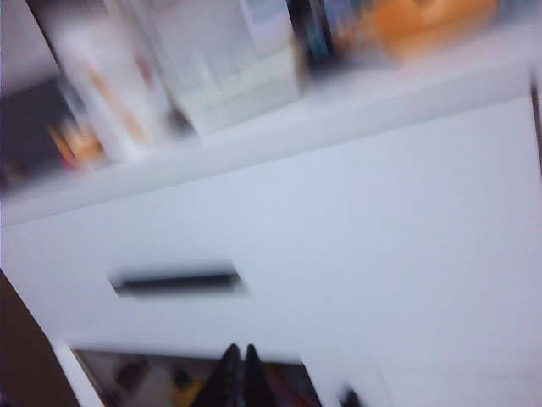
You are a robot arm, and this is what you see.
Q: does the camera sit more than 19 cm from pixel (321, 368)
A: Yes
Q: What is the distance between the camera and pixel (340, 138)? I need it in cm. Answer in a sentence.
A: I'd say 24.1 cm.
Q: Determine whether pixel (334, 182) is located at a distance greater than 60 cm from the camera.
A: No
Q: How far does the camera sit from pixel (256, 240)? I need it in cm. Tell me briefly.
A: 31.0 cm or so.
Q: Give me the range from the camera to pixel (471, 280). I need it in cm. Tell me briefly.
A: 24.9 cm or so.
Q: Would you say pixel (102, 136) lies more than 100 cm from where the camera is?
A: No
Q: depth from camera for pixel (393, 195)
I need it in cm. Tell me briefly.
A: Around 24.4 cm.
